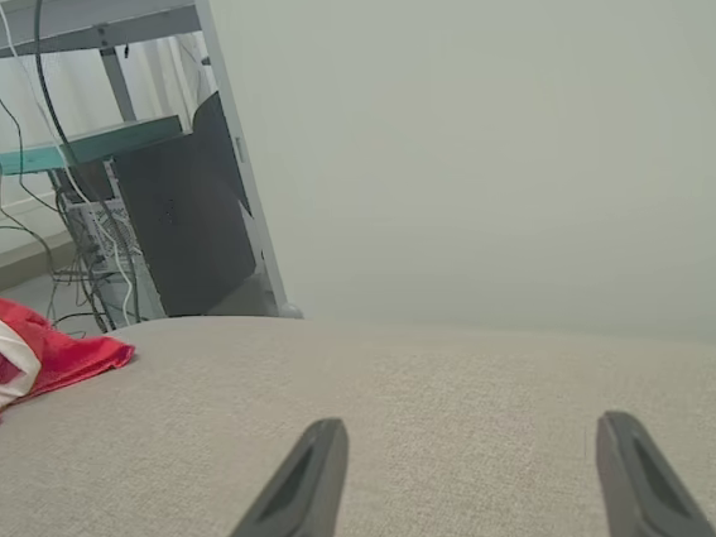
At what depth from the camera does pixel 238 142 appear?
1028mm

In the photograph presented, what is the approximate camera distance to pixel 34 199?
112.78 inches

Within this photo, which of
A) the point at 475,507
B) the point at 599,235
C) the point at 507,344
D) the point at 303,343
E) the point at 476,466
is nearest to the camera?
the point at 475,507

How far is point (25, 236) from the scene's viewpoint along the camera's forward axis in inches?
117.30

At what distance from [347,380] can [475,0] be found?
0.508 metres

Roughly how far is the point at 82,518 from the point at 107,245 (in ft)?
4.950

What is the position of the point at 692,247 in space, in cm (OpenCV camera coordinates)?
(39.3, -3.0, 70.1)

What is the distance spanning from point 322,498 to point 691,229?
2.391 feet

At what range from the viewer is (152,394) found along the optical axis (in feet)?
1.677

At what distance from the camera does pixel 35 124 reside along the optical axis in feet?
9.533

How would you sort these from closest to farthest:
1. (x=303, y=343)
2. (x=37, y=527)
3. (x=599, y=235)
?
(x=37, y=527) → (x=303, y=343) → (x=599, y=235)

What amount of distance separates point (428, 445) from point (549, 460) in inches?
2.90

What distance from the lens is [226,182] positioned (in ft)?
7.033

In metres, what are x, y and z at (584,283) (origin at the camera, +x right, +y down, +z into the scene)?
(0.293, 0.017, 0.791)

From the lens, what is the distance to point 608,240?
2.483ft

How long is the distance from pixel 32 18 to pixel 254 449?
107.9 cm

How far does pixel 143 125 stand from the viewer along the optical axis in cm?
179.3

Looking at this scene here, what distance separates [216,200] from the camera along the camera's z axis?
6.885 ft

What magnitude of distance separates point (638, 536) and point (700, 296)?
0.743 metres

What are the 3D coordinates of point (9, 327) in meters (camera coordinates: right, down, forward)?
(-0.271, 0.050, 0.535)

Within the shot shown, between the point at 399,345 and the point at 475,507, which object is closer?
the point at 475,507

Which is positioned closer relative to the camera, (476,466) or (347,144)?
(476,466)
